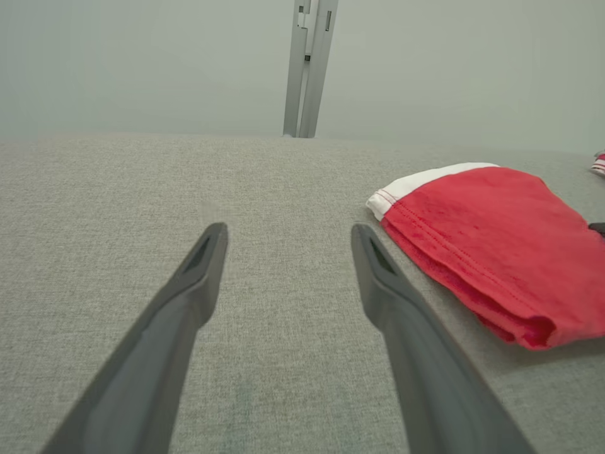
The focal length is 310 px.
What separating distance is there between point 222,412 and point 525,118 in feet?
3.321

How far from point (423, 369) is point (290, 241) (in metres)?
0.179

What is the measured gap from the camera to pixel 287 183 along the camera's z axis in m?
0.303

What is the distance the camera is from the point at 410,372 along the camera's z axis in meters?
0.067

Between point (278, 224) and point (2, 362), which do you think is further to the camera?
point (278, 224)

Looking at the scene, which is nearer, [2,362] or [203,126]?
[2,362]

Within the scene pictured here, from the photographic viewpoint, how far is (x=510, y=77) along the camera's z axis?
75.2 cm

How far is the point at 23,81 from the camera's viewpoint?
552 mm

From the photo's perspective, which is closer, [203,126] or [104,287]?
[104,287]

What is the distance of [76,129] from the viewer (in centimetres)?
63.3

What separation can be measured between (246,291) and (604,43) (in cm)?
106.2

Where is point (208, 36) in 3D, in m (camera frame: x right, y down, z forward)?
(-0.186, -0.379, 0.577)

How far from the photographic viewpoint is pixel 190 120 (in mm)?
676

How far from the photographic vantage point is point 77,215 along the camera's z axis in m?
0.231

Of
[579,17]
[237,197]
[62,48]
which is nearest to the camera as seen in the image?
[237,197]

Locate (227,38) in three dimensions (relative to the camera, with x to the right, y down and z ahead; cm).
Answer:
(-15.0, -37.8, 58.7)

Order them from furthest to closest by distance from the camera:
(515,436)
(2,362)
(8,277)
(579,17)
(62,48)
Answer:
(579,17)
(62,48)
(8,277)
(2,362)
(515,436)

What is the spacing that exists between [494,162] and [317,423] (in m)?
0.419

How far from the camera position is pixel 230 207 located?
0.262m

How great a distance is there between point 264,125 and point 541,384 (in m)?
0.670

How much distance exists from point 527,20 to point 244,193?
0.795 metres

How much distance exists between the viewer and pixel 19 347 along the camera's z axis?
0.497ft

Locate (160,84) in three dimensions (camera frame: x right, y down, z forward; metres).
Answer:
(-0.299, -0.303, 0.613)
